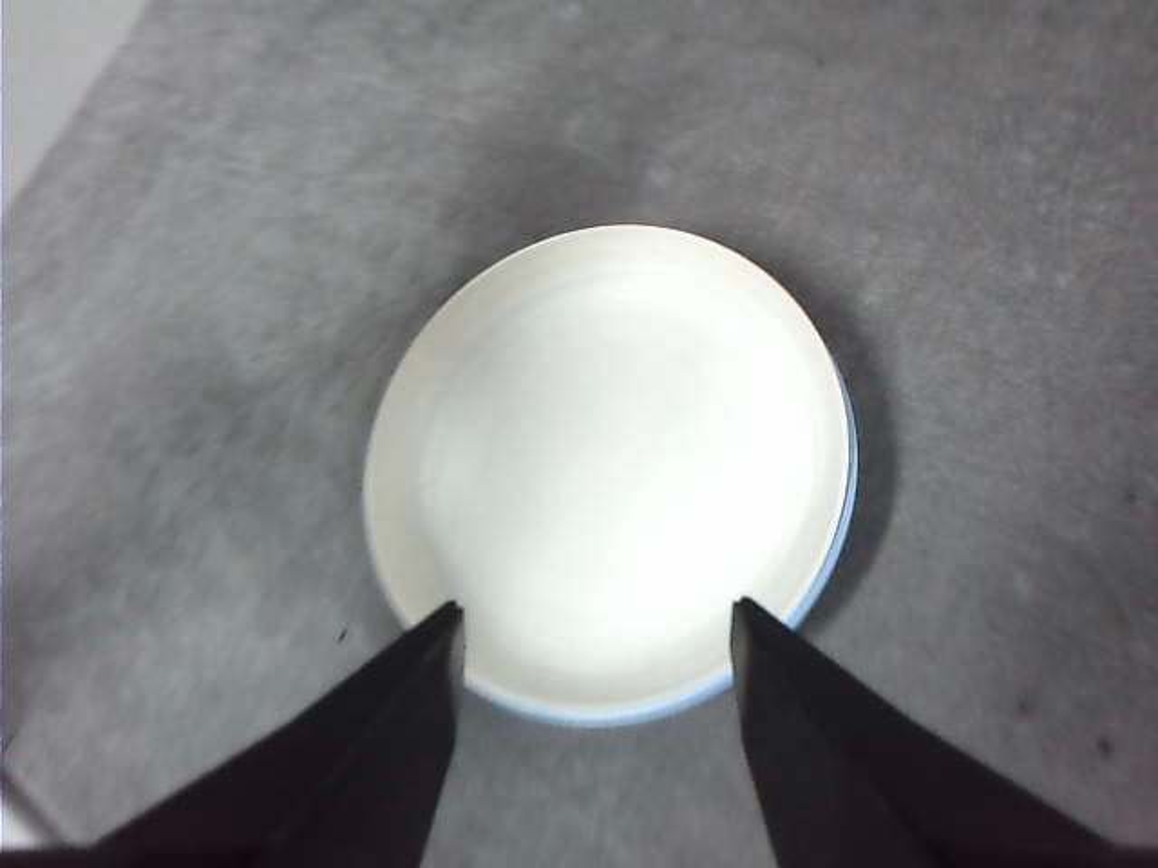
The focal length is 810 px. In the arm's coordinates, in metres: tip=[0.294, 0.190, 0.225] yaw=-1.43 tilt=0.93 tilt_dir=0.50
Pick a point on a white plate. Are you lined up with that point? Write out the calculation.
White plate: pixel (612, 443)
Spot straight below the gripper: (835, 758)
Gap right in the picture ≈ -0.076 m
Gap up in the picture ≈ 0.127 m
Picture right, in the arm's axes = (cos(yaw), sin(yaw)) = (cos(-1.43), sin(-1.43)) = (0.140, -0.990)
Picture up, in the arm's axes = (-sin(yaw), cos(yaw)) = (0.990, 0.140)
Move = gap right × picture right + gap up × picture up = -0.076 × (0.140, -0.990) + 0.127 × (0.990, 0.140) = (0.115, 0.093) m
New position = tip + move = (0.294, 0.190) + (0.115, 0.093) = (0.409, 0.283) m
Length of the move = √(0.115² + 0.093²) = 0.148 m
Lined up (within 0.02 m)? 0.148 ≥ 0.02, so no
